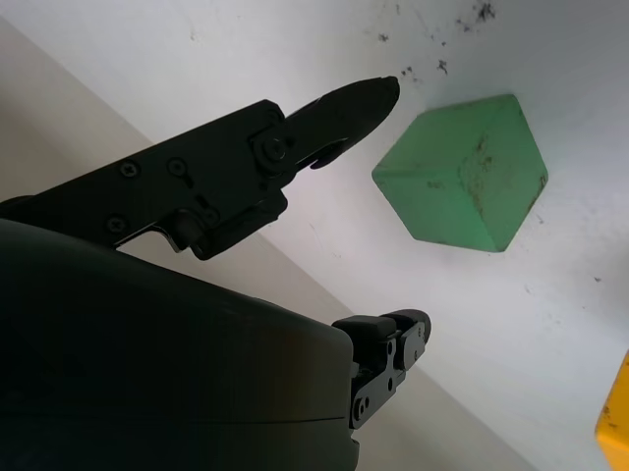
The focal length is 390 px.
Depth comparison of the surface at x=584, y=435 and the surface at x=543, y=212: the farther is the surface at x=584, y=435.
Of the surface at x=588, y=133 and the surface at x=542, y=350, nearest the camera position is the surface at x=588, y=133.
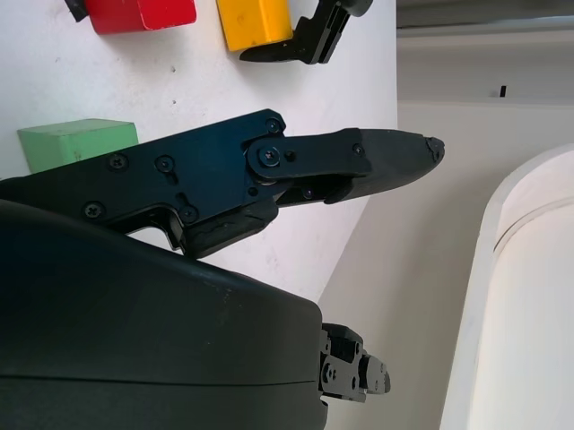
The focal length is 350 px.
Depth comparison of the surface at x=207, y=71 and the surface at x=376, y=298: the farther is the surface at x=376, y=298.
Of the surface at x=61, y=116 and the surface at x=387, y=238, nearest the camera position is the surface at x=61, y=116.
